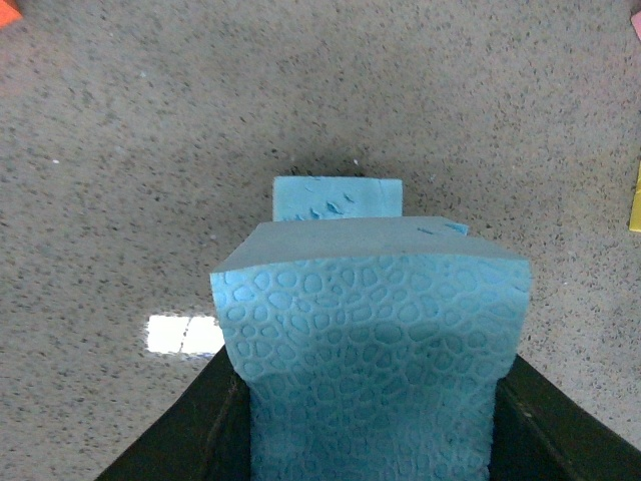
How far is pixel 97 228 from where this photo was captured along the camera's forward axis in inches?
8.74

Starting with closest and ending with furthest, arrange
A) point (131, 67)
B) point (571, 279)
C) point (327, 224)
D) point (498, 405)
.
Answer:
point (498, 405) < point (327, 224) < point (131, 67) < point (571, 279)

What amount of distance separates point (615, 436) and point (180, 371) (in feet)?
0.710

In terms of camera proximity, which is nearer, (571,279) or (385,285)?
(385,285)

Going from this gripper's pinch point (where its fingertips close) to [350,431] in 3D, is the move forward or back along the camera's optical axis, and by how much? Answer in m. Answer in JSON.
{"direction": "back", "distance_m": 0.026}

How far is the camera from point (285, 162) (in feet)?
0.771

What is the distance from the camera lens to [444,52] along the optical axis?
0.805ft

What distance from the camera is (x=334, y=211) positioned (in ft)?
0.594

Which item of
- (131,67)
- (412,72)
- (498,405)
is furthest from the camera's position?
(412,72)

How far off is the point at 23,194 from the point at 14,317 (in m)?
0.067

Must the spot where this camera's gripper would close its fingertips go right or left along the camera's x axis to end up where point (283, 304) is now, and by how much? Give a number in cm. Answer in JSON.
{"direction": "left", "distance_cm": 1.7}

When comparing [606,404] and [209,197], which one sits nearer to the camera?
[209,197]

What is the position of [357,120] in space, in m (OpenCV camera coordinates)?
(0.022, -0.075, 0.240)

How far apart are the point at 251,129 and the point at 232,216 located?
2.04 inches

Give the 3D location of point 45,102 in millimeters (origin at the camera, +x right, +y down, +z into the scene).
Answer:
(-150, -78, 216)

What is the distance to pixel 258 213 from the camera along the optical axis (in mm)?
234

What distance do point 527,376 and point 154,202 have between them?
208 millimetres

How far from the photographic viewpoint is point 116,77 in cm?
22.0

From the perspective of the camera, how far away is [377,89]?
9.46 inches

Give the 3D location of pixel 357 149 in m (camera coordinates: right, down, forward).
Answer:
(0.022, -0.058, 0.240)

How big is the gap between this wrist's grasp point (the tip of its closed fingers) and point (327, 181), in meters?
0.092

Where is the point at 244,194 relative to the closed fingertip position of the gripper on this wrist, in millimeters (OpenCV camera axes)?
(-54, -48, 131)

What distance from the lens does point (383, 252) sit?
7.3 centimetres

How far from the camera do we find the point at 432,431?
0.077 m

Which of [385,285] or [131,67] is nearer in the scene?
[385,285]

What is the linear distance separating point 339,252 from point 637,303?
0.291 metres

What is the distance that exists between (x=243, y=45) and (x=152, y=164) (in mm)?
86
